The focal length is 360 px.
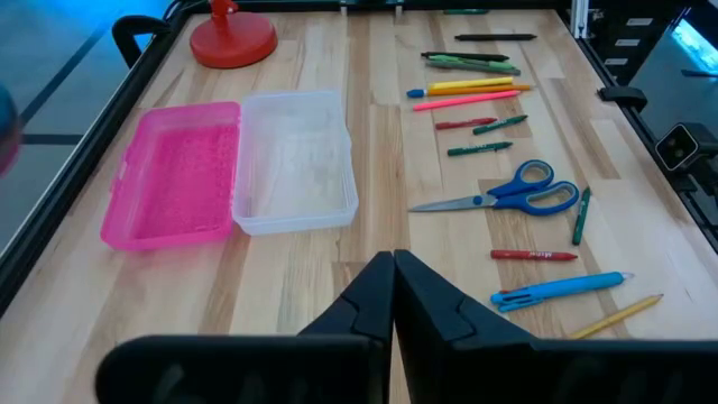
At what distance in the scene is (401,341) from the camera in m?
0.093

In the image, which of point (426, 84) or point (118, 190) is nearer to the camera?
point (118, 190)

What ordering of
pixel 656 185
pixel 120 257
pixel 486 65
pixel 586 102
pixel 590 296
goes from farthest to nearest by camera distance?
pixel 486 65, pixel 586 102, pixel 656 185, pixel 120 257, pixel 590 296

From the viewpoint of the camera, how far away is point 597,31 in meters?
0.741

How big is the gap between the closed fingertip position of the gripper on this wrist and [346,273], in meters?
0.268

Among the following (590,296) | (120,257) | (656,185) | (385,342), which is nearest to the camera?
(385,342)

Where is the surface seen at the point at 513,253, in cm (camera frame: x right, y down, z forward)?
(15.9, 5.0, 37.8)

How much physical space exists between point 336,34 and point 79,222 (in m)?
0.498

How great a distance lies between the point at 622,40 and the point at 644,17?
0.165 ft

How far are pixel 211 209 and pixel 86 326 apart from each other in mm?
161

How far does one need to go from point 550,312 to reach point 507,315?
0.138ft

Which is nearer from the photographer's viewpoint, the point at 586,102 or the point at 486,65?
the point at 586,102

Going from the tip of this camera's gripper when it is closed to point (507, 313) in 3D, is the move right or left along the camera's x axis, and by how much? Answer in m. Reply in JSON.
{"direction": "right", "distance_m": 0.129}

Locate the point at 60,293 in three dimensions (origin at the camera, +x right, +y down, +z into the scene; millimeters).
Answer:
(-303, 89, 362)

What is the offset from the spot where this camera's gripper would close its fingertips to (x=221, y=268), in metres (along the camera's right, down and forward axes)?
(-0.155, 0.047, 0.267)

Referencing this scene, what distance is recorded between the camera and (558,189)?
42.4cm

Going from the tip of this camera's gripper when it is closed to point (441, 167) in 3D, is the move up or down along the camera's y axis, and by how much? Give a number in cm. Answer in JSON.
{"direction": "up", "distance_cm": 6.7}

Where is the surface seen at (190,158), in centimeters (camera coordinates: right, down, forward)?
(-22.2, -6.1, 46.9)

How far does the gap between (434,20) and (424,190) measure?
1.381 feet

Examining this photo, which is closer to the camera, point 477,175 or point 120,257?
point 120,257

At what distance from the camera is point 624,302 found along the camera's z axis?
34.7 cm

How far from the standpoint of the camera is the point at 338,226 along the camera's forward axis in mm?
403

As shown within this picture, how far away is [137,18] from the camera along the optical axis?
2.028 feet

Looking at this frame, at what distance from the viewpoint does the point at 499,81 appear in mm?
554

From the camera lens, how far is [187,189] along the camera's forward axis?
43.8cm

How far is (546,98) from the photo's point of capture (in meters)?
0.539

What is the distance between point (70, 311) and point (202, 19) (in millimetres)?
578
